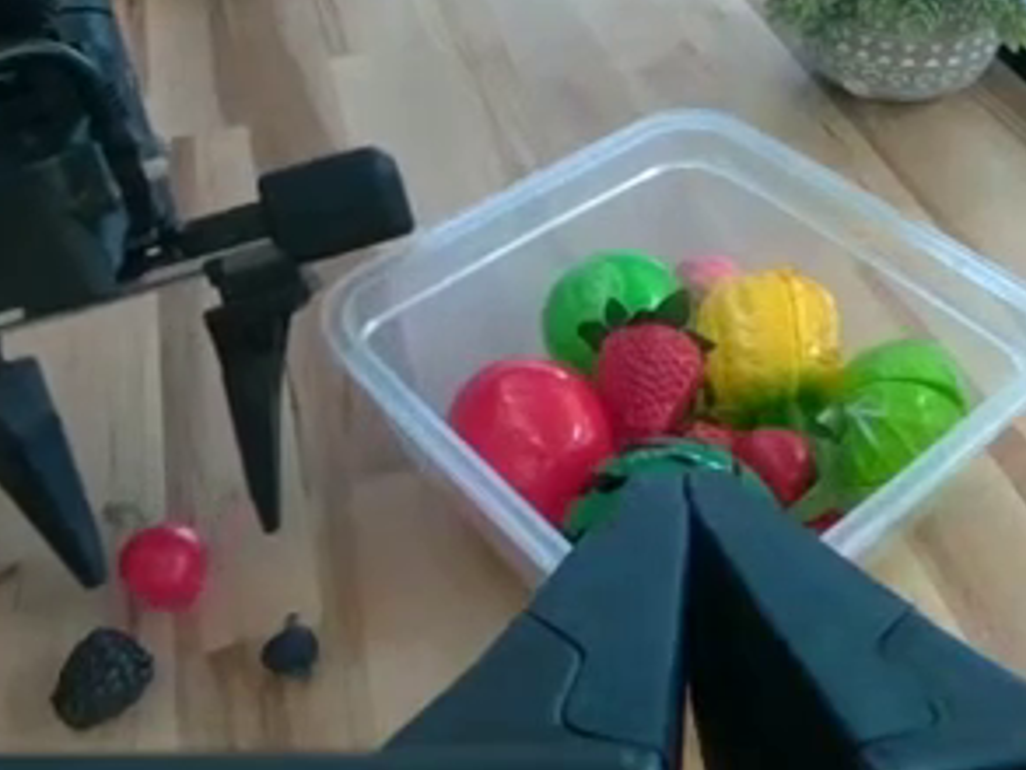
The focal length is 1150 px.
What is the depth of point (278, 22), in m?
0.61
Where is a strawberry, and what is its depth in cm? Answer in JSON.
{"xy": [653, 355], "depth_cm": 35.4}
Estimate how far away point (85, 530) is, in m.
0.32
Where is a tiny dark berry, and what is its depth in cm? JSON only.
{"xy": [110, 663], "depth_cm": 31.7}
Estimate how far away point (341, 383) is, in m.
0.41
